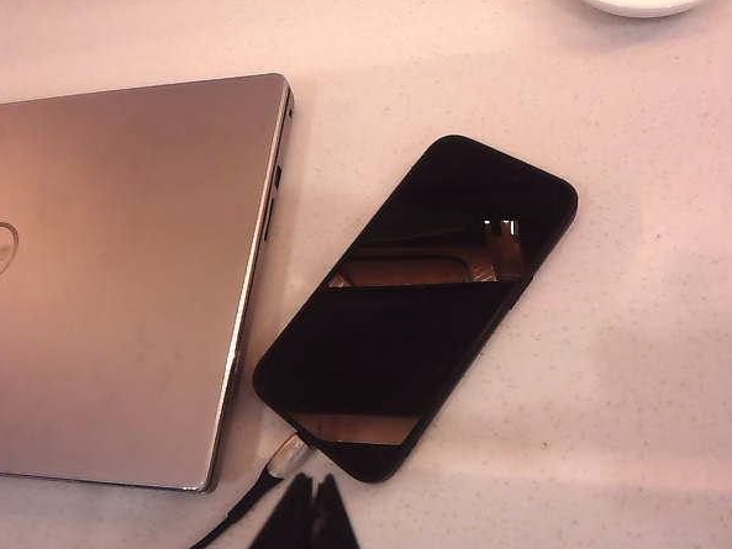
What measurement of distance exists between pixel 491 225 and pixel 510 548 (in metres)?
0.137

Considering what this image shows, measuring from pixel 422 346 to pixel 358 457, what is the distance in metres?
0.054

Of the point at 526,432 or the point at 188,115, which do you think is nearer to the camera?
the point at 526,432

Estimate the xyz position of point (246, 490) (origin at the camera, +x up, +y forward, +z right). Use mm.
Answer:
(-94, 244, -52)

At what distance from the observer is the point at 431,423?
0.785 ft

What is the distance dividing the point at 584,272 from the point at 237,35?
277 millimetres

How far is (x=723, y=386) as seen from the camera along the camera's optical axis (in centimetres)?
22.0

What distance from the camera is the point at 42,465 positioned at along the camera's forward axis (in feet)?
0.821

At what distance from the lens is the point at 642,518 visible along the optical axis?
0.207 metres

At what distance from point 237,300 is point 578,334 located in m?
0.154

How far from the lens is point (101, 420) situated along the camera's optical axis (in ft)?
0.829

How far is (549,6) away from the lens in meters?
0.328

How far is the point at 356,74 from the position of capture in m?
0.340

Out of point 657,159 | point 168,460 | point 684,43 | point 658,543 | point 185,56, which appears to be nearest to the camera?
point 658,543

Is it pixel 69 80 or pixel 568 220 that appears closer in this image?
pixel 568 220

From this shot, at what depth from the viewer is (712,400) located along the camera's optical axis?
219 mm

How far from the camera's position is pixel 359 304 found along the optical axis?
26.2cm

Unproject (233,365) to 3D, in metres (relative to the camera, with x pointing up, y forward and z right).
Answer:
(-0.041, 0.251, -0.059)

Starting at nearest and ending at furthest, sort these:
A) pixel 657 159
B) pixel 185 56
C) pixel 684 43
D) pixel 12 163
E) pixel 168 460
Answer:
pixel 168 460, pixel 657 159, pixel 684 43, pixel 12 163, pixel 185 56

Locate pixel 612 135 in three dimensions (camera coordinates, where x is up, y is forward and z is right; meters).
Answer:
(0.069, 0.281, 0.123)

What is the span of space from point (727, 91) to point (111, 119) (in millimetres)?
337

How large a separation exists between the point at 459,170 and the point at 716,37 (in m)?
0.154

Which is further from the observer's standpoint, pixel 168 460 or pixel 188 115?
pixel 188 115
